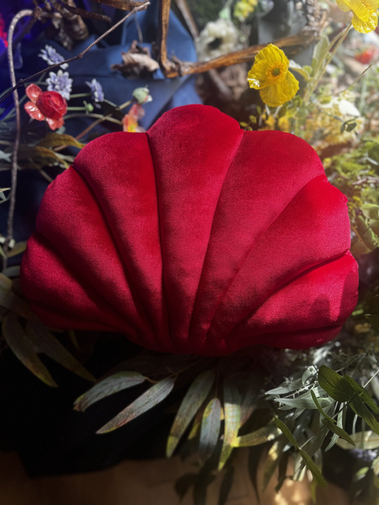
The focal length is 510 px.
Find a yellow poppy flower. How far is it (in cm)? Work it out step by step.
Position in the image: (273, 76)
Edges: (264, 47), (281, 104)
Apparent size = √((281 − 264)² + (104 − 47)²) = 59 px
Actual size ≈ 6.7 cm
Distance from the camera = focal length × actual size / apparent size = 510 × 6.7 / 59 = 57.9 cm
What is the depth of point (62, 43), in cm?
65.0
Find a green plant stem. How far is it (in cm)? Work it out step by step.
Position in the image: (327, 62)
Edges: (304, 102), (350, 21)
Apparent size = √((350 − 304)² + (102 − 21)²) = 93 px
Actual size ≈ 12.0 cm
Distance from the camera = focal length × actual size / apparent size = 510 × 12.0 / 93 = 65.8 cm
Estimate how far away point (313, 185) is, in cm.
54.7
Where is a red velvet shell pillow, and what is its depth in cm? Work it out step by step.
Position in the image: (195, 239)
Edges: (34, 234), (350, 244)
Apparent size = √((350 − 34)² + (244 − 234)²) = 316 px
Actual size ≈ 33.3 cm
Distance from the camera = focal length × actual size / apparent size = 510 × 33.3 / 316 = 53.7 cm
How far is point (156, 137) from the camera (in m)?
0.563
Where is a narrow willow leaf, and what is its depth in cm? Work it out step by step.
Position in the image: (230, 421)
Edges: (220, 469), (233, 384)
Apparent size = √((233 − 220)² + (469 − 384)²) = 86 px
Actual size ≈ 10.7 cm
Distance from the camera = focal length × actual size / apparent size = 510 × 10.7 / 86 = 63.5 cm
